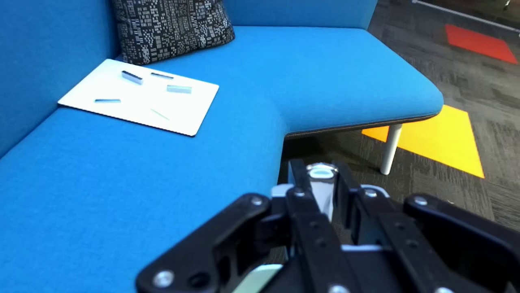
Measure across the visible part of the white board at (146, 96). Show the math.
Real span: about 28.7 cm
Edges: (80, 81), (207, 111)
Span in the image = sqrt((207 - 80)^2 + (111 - 81)^2) = 130 px
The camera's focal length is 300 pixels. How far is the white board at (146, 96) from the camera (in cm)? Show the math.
Depth = focal length * real span / span in the image = 300 * 28.7 / 130 = 66.2 cm
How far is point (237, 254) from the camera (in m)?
0.104
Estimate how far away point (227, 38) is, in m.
0.910
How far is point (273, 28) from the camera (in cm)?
106.6
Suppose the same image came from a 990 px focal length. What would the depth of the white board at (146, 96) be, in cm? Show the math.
Depth = focal length * real span / span in the image = 990 * 28.7 / 130 = 218.6 cm
